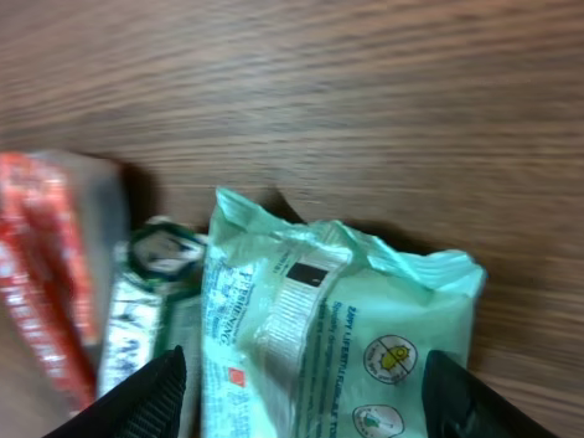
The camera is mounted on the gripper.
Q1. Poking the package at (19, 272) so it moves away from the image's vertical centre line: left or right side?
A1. right

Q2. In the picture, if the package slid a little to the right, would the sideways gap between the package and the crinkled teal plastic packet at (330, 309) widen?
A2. no

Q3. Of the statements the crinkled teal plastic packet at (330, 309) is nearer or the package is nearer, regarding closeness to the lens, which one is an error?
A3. the package is nearer

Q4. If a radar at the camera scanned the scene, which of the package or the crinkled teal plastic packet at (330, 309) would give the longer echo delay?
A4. the package

